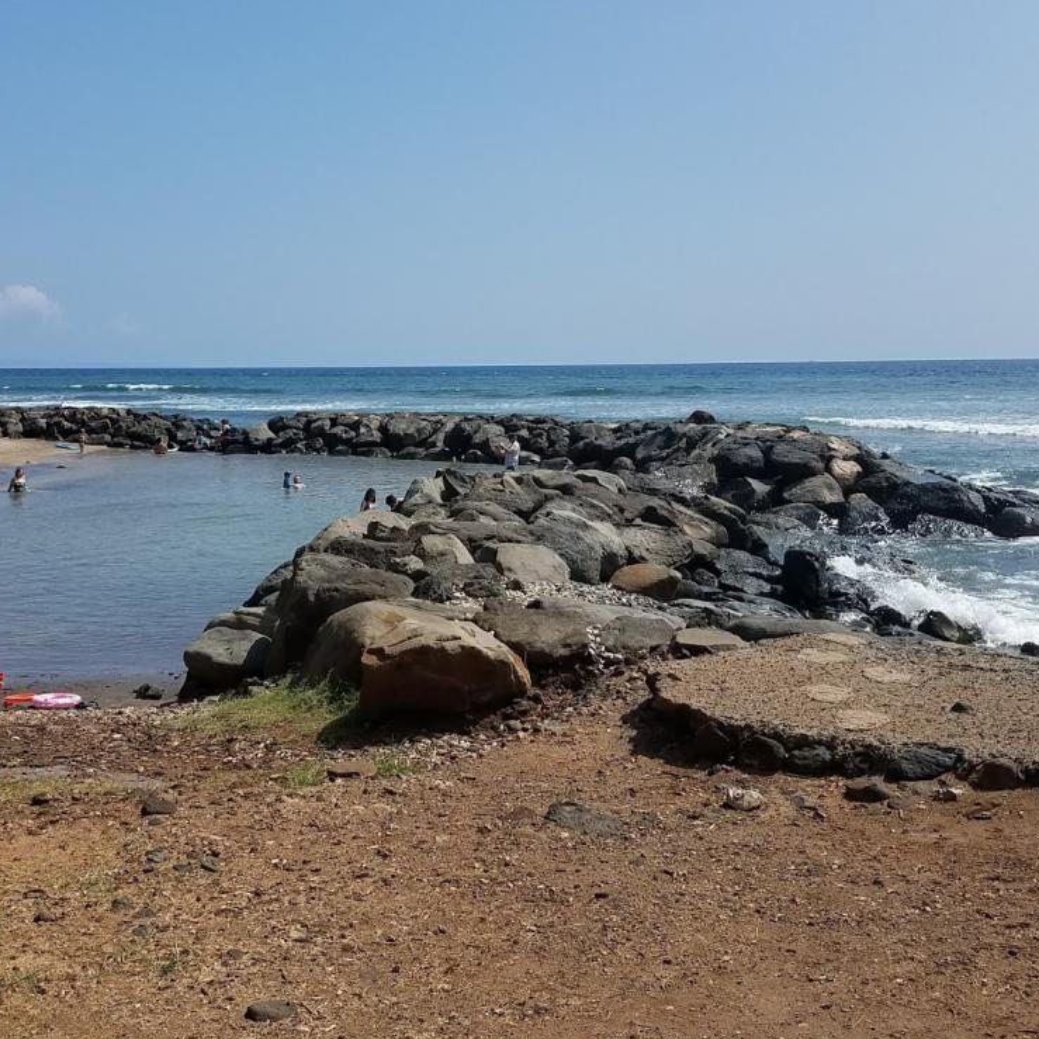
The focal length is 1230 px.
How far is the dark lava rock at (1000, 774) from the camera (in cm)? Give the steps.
Endpoints: (968, 776), (1022, 774)
True size ~ 27.6 cm
Size in the image = sqrt((1022 - 968)**2 + (776 - 774)**2) = 54 px
Depth = focal length * true size / size in the image = 1230 * 27.6 / 54 = 628.7 cm
